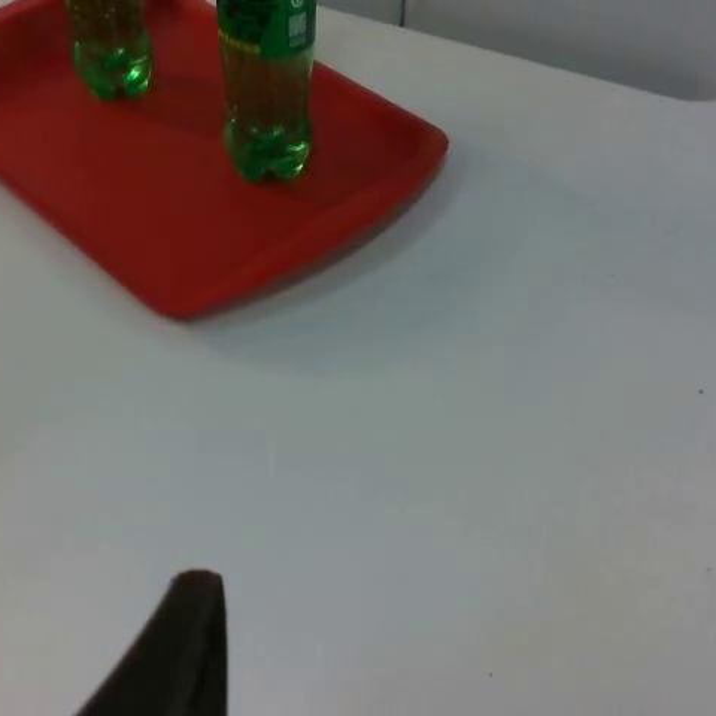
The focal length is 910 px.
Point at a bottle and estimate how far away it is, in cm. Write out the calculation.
Position in the image: (267, 36)
Edges: (225, 90), (309, 90)
Span in the image = 309 − 225 = 84 px
Real span ≈ 5.4 cm
Depth = focal length × real span / span in the image = 910 × 5.4 / 84 = 58.5 cm
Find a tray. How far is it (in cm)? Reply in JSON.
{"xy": [134, 178], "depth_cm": 63.2}
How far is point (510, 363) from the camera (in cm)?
51.4
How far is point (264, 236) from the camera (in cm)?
58.6
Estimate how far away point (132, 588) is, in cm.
42.8
